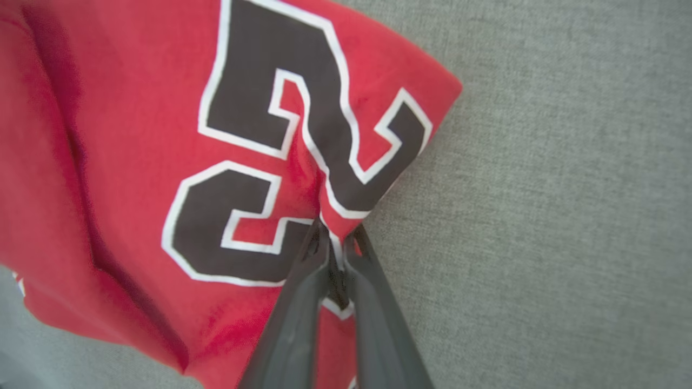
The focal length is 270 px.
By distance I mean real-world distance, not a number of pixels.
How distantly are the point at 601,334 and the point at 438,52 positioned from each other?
111 mm

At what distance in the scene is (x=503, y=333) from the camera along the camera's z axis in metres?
0.090

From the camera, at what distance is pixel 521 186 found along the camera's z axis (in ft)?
0.290

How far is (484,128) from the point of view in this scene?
9.2cm

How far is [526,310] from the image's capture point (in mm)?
88

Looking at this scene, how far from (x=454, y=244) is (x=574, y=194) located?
0.042 meters

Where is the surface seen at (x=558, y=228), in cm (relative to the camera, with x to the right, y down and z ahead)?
(7.0, 1.2, 8.6)

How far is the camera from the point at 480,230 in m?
0.091

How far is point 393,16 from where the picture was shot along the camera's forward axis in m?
0.101

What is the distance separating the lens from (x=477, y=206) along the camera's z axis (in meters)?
0.091

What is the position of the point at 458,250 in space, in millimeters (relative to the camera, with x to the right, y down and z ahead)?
(40, 20, 93)

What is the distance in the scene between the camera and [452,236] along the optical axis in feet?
0.306

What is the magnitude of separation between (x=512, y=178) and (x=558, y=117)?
0.025 metres

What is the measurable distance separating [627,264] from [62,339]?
27.7 centimetres

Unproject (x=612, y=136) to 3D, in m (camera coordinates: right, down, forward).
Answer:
(0.087, -0.018, 0.083)

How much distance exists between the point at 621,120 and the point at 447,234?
0.068 metres

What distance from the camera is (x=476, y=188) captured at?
0.092m

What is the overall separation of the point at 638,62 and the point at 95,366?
0.284 meters
